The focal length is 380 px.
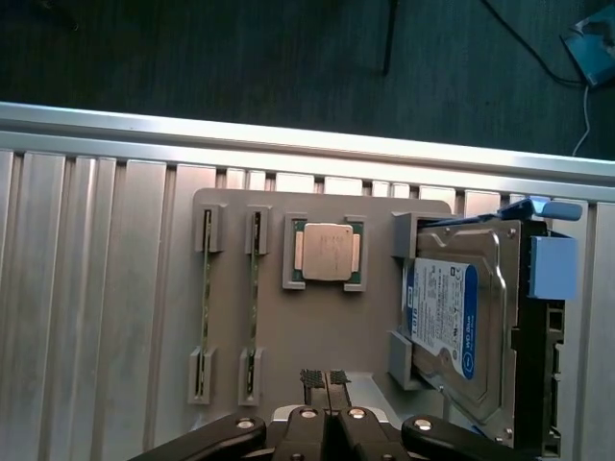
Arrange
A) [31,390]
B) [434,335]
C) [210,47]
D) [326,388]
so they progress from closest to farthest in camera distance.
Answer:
1. [326,388]
2. [434,335]
3. [31,390]
4. [210,47]

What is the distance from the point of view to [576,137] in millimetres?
1251

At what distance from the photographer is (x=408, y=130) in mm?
1200

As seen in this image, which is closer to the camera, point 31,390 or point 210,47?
point 31,390

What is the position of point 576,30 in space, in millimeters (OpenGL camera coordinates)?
(918, 698, -1276)

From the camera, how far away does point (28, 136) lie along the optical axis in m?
0.299

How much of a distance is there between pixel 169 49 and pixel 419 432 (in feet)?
4.276

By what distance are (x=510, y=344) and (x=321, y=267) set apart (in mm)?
151

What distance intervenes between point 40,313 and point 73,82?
1.094 meters

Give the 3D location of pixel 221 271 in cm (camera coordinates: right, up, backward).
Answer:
(-6.7, -2.9, -29.8)

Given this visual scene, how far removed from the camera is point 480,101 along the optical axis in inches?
48.34

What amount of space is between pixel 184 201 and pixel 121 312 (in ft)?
0.334

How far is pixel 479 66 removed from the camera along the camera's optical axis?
4.052 ft

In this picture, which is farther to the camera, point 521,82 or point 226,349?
point 521,82

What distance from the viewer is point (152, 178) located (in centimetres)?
30.4

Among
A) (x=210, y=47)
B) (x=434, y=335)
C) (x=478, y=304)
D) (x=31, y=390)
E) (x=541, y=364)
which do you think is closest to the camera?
(x=541, y=364)

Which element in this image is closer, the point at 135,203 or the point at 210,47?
the point at 135,203

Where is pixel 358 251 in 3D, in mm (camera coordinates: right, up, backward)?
(40, -12, -293)

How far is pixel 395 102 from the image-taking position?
120.1 centimetres

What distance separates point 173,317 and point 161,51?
1108mm

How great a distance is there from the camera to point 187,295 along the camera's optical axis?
0.986 feet

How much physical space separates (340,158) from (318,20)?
107.3cm

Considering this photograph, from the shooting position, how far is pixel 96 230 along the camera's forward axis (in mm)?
301
